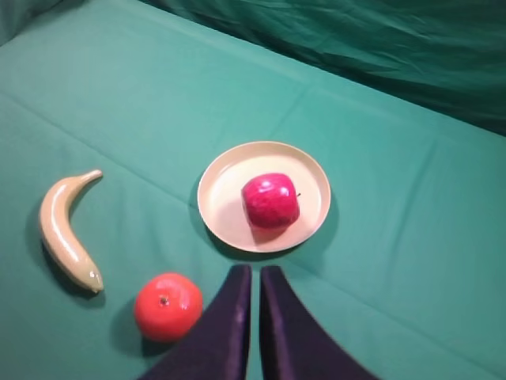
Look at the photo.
(1) which one is shorter in length in real life, the plate at x=250, y=160 or the apple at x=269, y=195?
Solution: the apple
(2) How must the plate at x=250, y=160 translate in the camera frame (left/right, up/down, forward/back) to arrive where the apple at x=269, y=195 is?
Solution: 2.5 centimeters right, 5.1 centimeters down, 12.2 centimeters back
